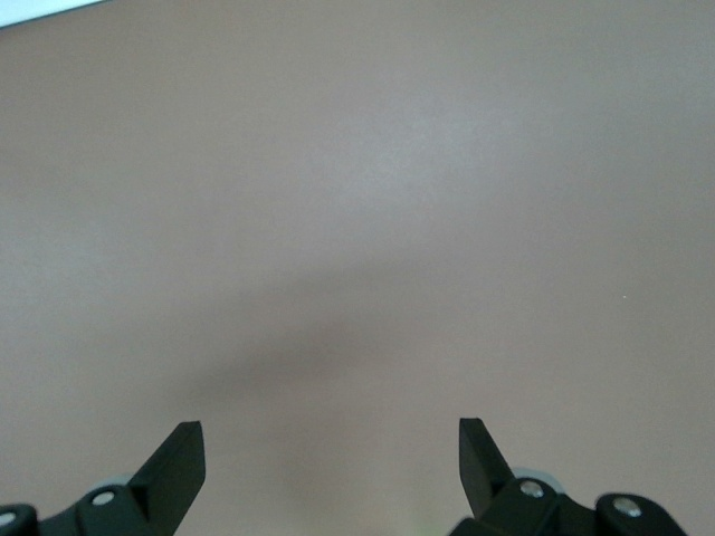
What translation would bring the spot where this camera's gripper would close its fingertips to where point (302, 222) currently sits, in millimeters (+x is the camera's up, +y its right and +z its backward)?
(129, -74, -470)

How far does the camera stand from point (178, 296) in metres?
0.649

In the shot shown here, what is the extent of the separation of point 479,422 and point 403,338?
50.5cm

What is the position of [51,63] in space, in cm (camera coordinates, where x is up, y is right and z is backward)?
(29.4, -43.8, -60.8)

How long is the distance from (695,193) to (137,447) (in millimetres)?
926

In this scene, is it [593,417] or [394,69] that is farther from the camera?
[593,417]

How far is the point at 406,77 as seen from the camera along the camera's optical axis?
0.607 m

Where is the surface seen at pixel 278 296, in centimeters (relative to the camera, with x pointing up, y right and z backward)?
(-4.0, -12.2, -64.8)

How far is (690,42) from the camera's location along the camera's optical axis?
596 mm

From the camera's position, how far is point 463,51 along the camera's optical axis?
60.1 centimetres

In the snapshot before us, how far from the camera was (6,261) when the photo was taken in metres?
0.642

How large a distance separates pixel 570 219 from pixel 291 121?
429mm

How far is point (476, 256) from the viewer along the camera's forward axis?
0.637 meters

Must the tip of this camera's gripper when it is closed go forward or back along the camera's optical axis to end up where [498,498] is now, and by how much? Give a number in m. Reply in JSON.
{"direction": "back", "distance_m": 0.062}

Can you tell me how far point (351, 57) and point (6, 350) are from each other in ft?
2.233

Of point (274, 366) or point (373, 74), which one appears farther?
point (274, 366)

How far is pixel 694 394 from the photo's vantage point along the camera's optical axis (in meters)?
0.658

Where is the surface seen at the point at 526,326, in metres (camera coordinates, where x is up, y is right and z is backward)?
(-0.086, 0.250, -0.649)

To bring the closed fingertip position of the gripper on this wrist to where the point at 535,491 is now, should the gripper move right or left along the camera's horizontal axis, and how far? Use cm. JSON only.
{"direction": "right", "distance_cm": 5.2}

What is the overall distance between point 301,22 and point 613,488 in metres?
0.846

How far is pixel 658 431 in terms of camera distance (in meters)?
0.666

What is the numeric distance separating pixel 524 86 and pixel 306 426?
59.6cm

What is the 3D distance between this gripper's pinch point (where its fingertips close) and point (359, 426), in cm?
53.9

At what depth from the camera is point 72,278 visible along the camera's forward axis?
0.645m
